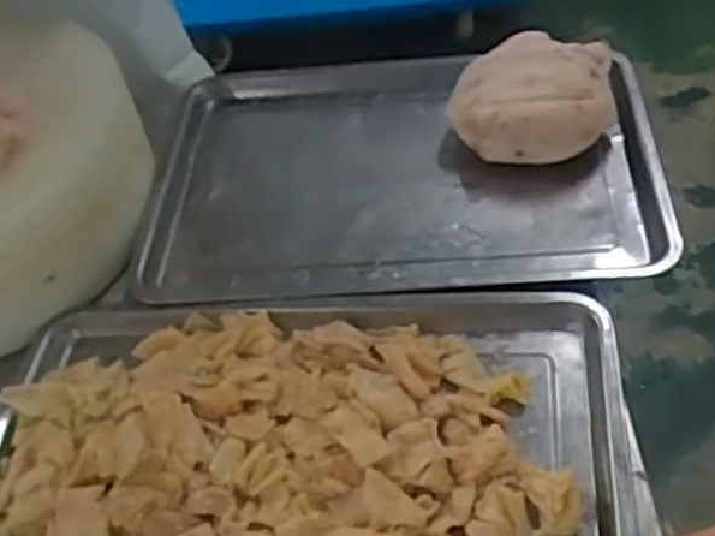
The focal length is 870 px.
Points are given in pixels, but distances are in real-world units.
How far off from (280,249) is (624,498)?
1.300 ft

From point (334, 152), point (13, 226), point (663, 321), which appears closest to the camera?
point (13, 226)

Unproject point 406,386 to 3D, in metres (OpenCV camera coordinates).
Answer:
(0.037, 0.089, 0.659)

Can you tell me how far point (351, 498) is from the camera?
0.60 metres

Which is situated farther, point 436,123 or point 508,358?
point 436,123

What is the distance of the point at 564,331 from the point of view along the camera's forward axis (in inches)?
27.40

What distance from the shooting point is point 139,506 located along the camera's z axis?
2.015 ft

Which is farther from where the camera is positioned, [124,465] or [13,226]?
[13,226]

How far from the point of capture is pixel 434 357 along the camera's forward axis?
694mm

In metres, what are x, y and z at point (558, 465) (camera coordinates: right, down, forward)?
(0.145, 0.143, 0.626)

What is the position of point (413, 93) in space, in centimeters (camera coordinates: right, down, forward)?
(6.3, -19.3, 96.5)

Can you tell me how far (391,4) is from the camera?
2.86 metres

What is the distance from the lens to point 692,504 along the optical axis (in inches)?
55.55

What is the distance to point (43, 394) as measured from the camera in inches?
27.90

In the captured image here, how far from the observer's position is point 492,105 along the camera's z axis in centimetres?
83.0

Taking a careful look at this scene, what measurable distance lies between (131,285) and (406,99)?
374 mm

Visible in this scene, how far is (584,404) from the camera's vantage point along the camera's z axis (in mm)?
654

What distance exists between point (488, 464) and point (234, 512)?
0.588 feet

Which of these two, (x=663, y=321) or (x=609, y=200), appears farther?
(x=663, y=321)

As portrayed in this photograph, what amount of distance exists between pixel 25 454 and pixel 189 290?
0.655 feet

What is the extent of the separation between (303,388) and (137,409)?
0.404 feet

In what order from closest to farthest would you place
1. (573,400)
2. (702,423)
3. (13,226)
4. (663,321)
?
1. (573,400)
2. (13,226)
3. (702,423)
4. (663,321)

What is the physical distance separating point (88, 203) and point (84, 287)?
76mm
